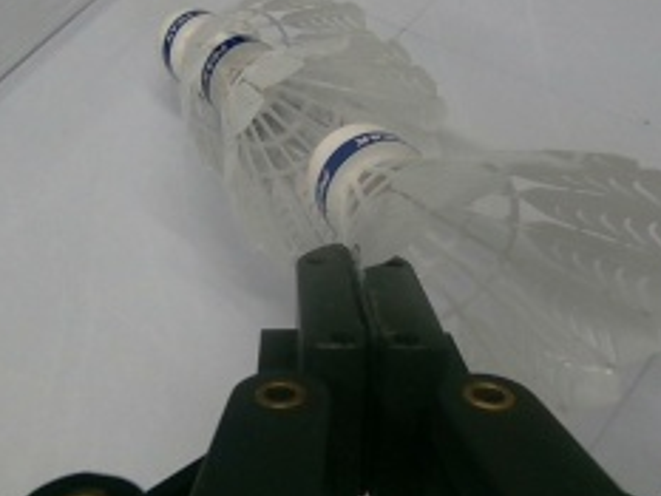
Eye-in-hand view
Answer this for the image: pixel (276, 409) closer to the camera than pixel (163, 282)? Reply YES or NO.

YES

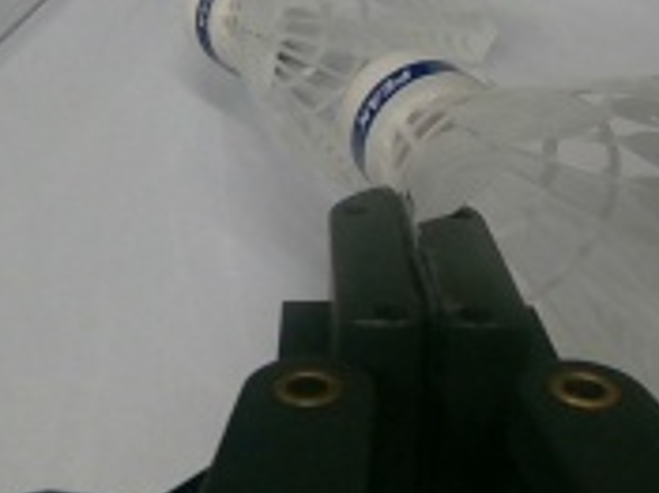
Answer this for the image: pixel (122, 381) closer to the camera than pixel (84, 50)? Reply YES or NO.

YES

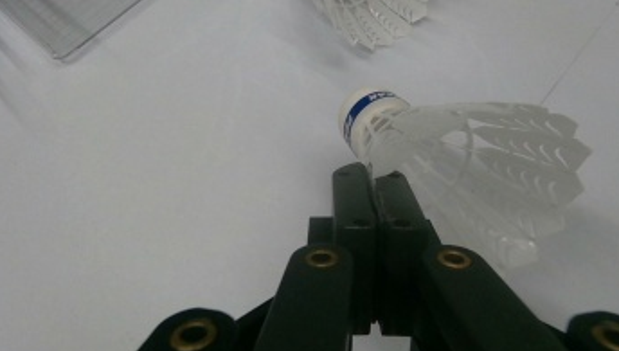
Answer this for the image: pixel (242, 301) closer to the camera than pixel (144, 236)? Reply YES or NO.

YES

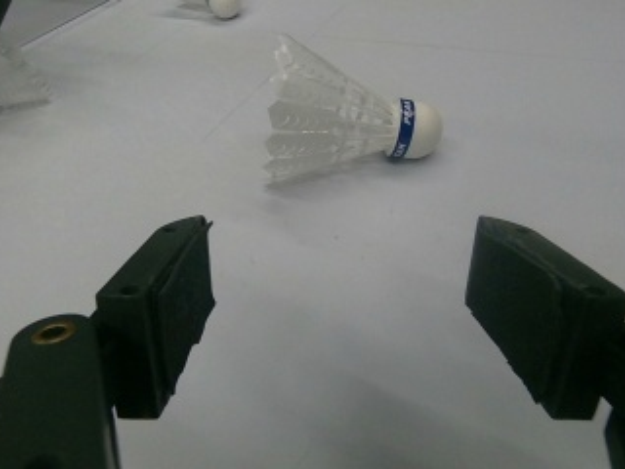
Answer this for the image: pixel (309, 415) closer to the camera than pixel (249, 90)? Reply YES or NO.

YES

